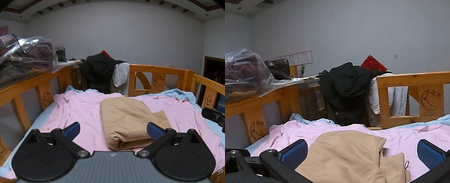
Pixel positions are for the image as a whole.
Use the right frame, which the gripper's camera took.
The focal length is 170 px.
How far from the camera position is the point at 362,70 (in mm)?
1215

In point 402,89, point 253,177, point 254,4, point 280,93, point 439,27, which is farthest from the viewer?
point 254,4

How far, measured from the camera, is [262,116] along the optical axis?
818mm

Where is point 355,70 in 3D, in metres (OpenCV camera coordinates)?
(0.129, -0.154, 1.203)

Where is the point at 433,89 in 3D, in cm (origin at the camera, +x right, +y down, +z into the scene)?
(43.6, -1.1, 68.6)

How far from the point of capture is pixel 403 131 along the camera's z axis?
66.7 cm

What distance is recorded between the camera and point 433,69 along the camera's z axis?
2.09 m

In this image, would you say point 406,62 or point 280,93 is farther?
point 406,62

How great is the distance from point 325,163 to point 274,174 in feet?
1.28

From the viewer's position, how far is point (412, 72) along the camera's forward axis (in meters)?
2.23

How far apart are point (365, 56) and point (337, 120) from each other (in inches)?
60.65

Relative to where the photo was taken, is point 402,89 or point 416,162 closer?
point 416,162

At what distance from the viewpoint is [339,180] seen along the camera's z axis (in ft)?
1.08

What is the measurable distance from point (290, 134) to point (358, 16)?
2222 millimetres

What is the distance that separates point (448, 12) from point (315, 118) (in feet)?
7.40

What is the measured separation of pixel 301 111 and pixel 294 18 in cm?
248.0

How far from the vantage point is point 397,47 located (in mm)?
2270

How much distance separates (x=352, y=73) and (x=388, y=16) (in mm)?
1581

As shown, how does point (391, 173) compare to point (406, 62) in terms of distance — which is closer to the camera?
point (391, 173)

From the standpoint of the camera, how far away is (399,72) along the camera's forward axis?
230.8 centimetres

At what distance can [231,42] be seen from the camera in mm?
3006

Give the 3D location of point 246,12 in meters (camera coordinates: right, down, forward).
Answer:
(-2.158, -1.808, 3.220)

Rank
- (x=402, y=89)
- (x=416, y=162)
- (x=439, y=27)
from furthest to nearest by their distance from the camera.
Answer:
1. (x=439, y=27)
2. (x=402, y=89)
3. (x=416, y=162)
